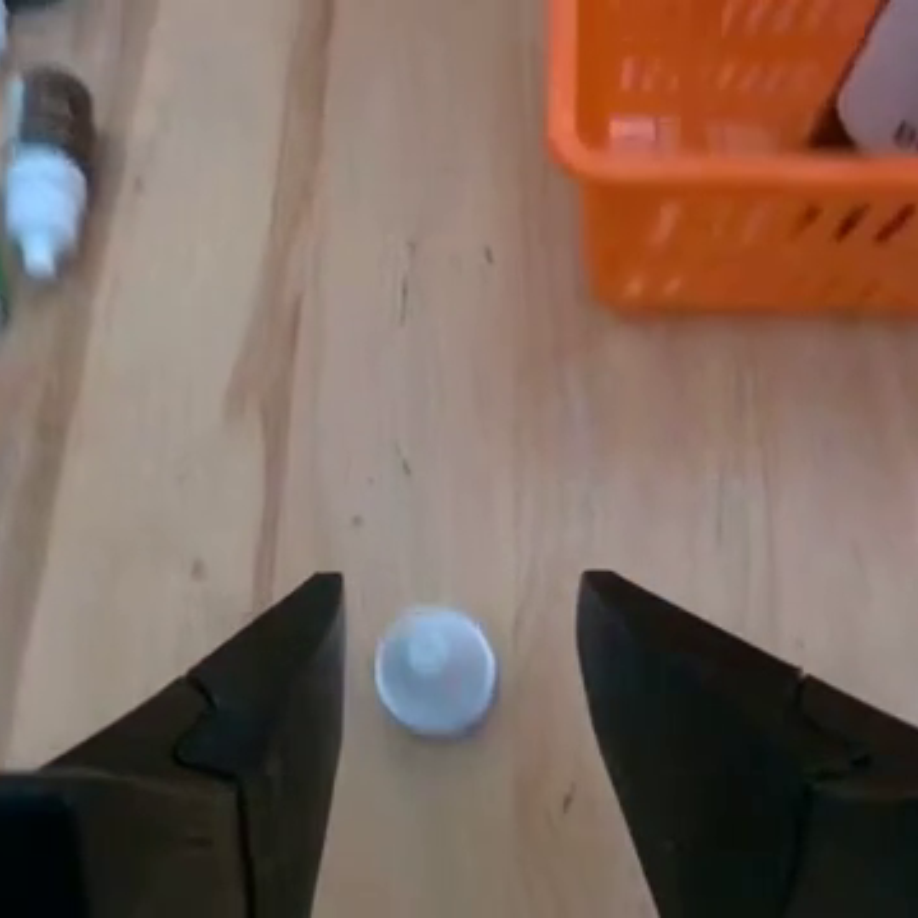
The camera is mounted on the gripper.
<question>Turning the photo upside down by spinning it 180 degrees, on which side would the orange bin at (x=740, y=225) appear, left or right?</question>
<answer>left</answer>
<question>To keep a napkin apart from the orange bin at (x=740, y=225), which side of the photo, right or left, should it be placed on?</question>
<answer>left</answer>
